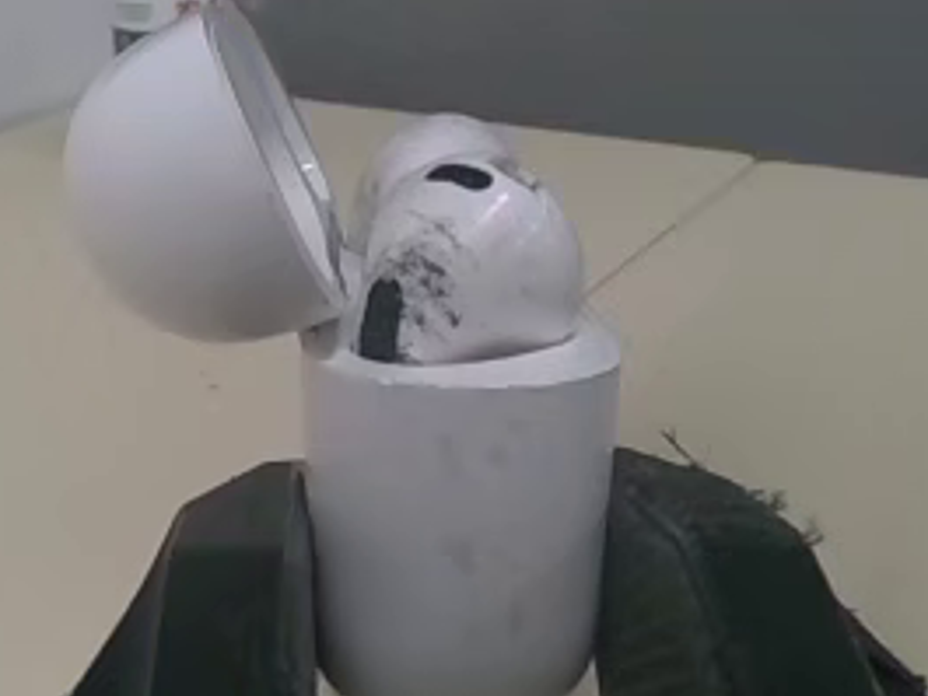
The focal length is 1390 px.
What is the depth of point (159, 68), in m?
0.084
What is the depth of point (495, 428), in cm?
8.0
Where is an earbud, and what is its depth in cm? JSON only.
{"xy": [467, 250], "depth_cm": 8.3}
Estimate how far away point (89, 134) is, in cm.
8.6
